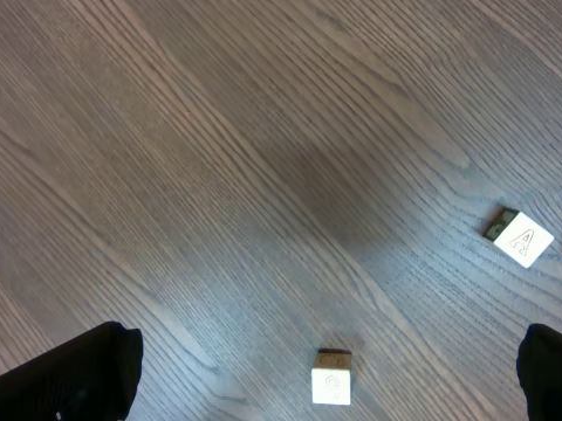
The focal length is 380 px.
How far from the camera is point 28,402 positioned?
66 mm

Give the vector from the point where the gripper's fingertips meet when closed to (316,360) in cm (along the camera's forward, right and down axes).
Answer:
(21.9, 2.2, 9.1)

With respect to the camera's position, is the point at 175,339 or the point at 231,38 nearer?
the point at 231,38

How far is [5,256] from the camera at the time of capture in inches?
15.85

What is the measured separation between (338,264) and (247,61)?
190mm

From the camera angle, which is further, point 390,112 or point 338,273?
point 338,273

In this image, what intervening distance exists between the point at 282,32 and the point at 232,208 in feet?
0.510

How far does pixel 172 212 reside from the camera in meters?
0.354

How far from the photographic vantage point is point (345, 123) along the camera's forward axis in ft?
1.020

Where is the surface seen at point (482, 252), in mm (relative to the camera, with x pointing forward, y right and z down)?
(292, 163, 34)

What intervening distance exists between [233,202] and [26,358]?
0.276 metres

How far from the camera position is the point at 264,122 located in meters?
0.327

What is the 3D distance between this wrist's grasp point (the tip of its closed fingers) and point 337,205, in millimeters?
230

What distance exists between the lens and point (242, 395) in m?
0.353

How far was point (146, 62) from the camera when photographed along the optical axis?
349mm

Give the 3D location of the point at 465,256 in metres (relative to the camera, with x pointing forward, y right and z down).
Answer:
(0.296, 0.150, 0.038)

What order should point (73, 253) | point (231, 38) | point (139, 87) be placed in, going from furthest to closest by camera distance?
point (73, 253), point (139, 87), point (231, 38)

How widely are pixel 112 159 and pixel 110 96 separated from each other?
0.188 ft

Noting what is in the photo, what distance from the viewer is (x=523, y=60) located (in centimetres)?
27.4

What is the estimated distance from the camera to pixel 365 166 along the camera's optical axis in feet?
1.016

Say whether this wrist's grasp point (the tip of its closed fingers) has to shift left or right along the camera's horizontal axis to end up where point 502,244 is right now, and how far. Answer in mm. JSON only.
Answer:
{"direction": "right", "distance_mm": 152}

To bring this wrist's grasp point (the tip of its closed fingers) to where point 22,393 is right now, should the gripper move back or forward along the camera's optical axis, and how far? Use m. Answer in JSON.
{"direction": "back", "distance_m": 0.029}

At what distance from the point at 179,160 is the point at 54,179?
0.429 feet

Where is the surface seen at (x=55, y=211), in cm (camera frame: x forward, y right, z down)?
(38.4, -21.5, 0.1)

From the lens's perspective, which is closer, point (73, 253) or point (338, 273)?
point (338, 273)

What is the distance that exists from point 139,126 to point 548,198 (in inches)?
13.77

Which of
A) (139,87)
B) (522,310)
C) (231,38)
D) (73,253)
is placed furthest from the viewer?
(73,253)
